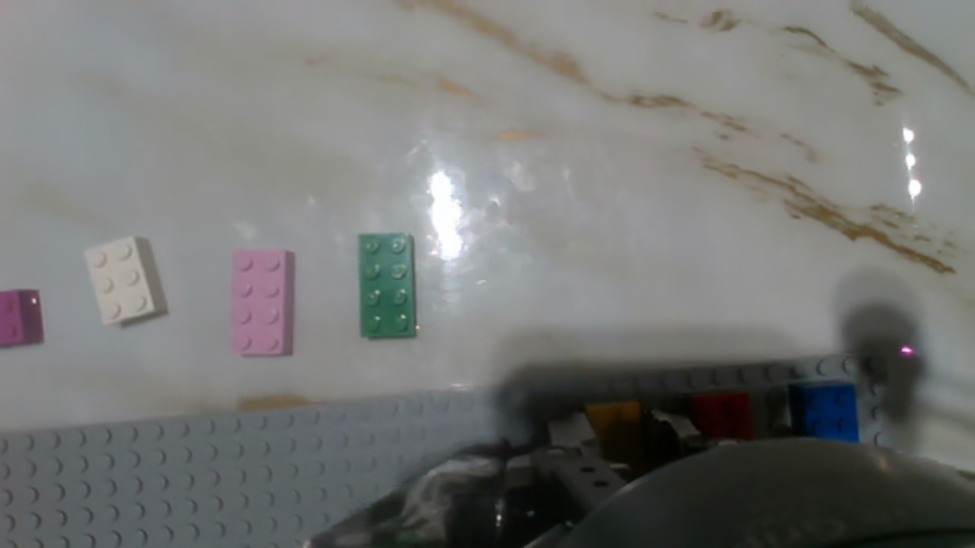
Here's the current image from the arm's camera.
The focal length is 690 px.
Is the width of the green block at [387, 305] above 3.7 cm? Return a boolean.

False

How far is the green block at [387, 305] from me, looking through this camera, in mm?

213 mm.

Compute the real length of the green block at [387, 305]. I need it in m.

0.032 m.

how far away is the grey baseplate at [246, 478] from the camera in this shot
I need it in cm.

21.5 cm.

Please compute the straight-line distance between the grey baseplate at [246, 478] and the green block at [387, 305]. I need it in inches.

2.7 in.

